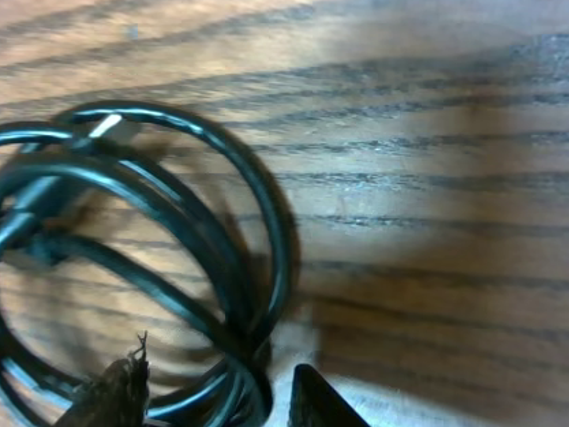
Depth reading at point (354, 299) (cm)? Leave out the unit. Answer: 9.9
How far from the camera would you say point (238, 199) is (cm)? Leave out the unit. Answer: 10.3
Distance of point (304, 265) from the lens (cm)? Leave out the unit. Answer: 10.1
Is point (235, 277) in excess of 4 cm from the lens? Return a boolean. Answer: true
